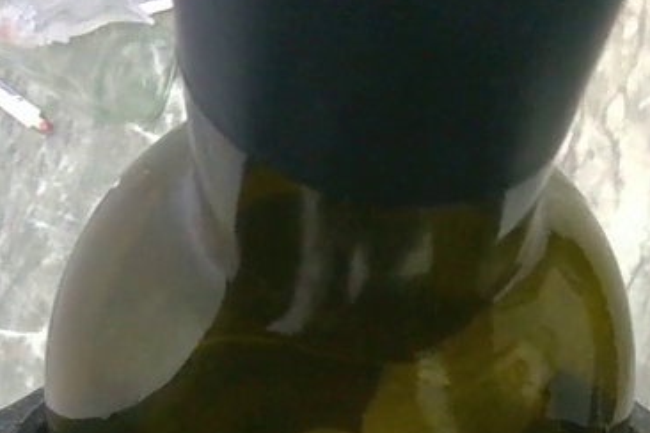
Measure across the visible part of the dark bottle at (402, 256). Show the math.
Real span ≈ 7.2 cm
Edge pixels: (87, 227), (616, 276)
Apparent span = √((616 − 87)² + (276 − 227)²) = 531 px
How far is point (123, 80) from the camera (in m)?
0.444
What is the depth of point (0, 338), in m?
0.428
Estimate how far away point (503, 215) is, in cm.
7.5
